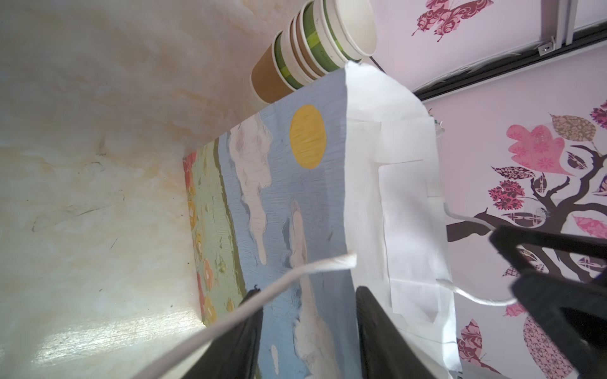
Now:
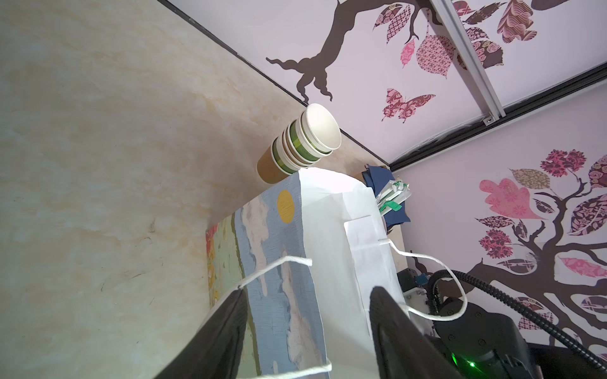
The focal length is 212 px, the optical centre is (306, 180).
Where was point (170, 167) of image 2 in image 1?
[121, 60]
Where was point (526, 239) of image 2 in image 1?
[543, 194]
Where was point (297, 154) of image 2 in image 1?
[311, 58]
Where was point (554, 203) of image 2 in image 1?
[590, 159]
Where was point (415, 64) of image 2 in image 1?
out of view
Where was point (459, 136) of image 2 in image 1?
[500, 68]
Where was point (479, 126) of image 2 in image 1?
[531, 55]
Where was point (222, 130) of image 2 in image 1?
[200, 13]
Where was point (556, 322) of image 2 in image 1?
[545, 273]
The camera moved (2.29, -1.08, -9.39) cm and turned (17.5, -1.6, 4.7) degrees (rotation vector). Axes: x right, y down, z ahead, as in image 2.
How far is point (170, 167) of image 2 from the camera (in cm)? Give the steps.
In image 1: (121, 60)
Lens distortion: small, but non-square pixels can throw off triangulation
Estimated depth ≈ 37.5 cm
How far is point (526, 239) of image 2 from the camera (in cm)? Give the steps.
In image 1: (543, 194)
Lens distortion: small
With the camera's turn undone = (543, 194) rotated by (-17.5, 1.6, -4.7) degrees = (574, 242)
Disparity in x = 574 - 526 = 48 px
Pixels from centre = 574 - 306 = 268 px
Depth = (focal length · move right - pixels from centre · move ahead) / disparity = (212 · 2.29 - 268 · (-9.39)) / 48 = (485.48 - (-2516.52)) / 48 = 3002 / 48 = 62.5 cm
